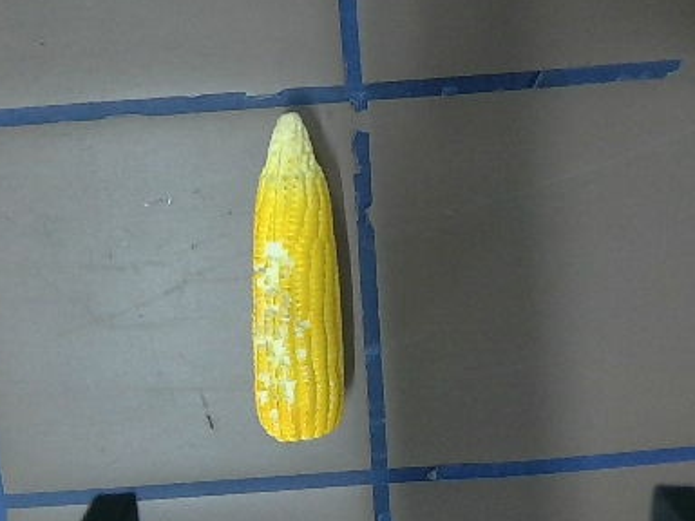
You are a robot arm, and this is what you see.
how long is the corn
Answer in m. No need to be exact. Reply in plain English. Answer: The physical length of the corn comes to roughly 0.19m.
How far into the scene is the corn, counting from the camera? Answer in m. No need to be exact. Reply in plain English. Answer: Seen from the camera, the corn lies at a depth of 0.46m.
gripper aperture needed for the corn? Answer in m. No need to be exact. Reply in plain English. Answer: The width of the corn is 0.05m.
